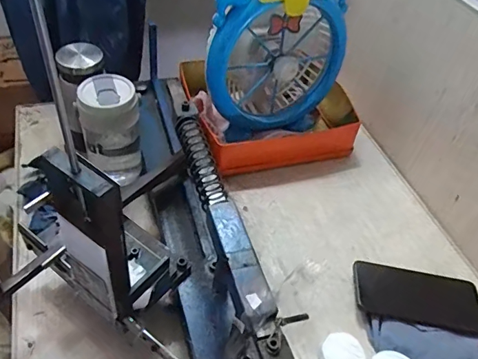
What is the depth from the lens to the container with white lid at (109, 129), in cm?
63.7
